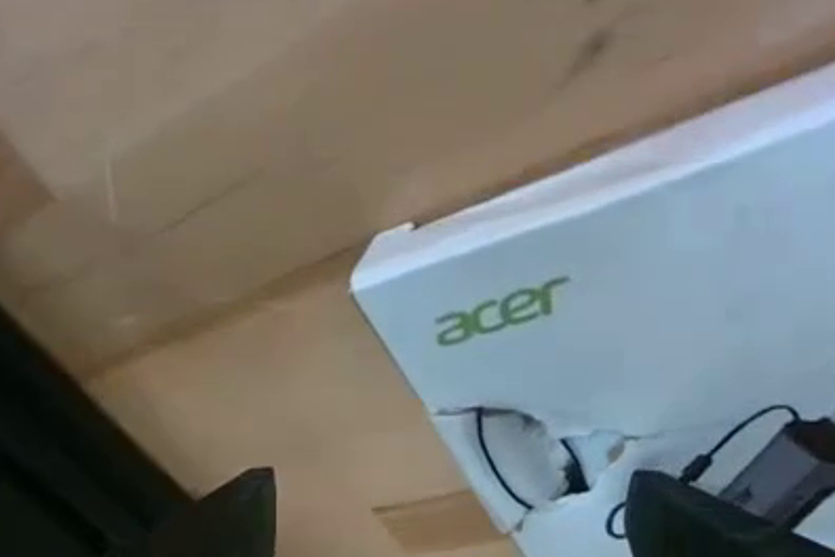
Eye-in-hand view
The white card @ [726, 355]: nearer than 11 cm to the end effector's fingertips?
Yes.

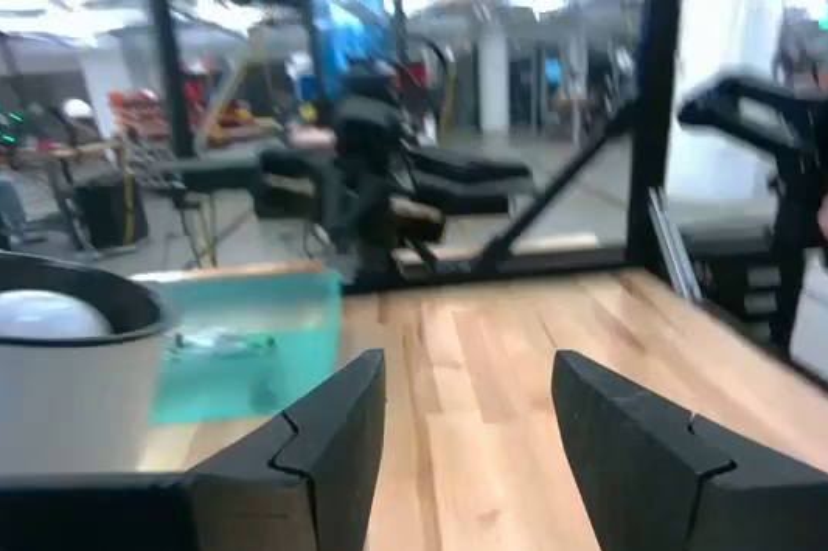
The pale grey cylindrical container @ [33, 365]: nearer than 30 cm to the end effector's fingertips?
Yes.

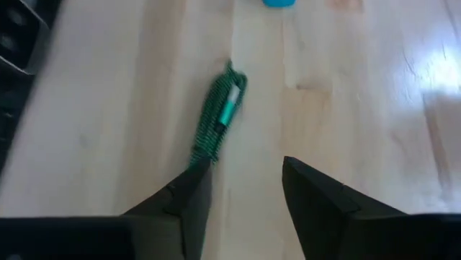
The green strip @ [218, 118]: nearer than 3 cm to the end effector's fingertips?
No.

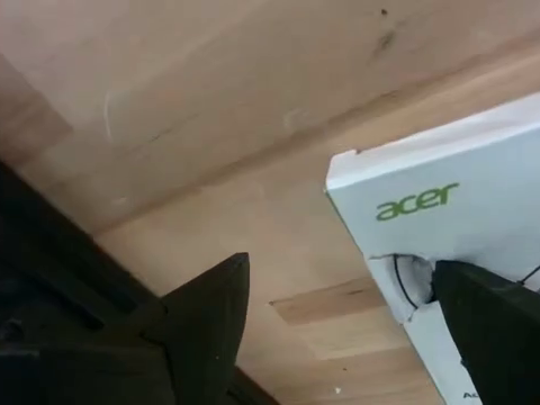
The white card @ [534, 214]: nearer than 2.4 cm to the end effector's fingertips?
No.

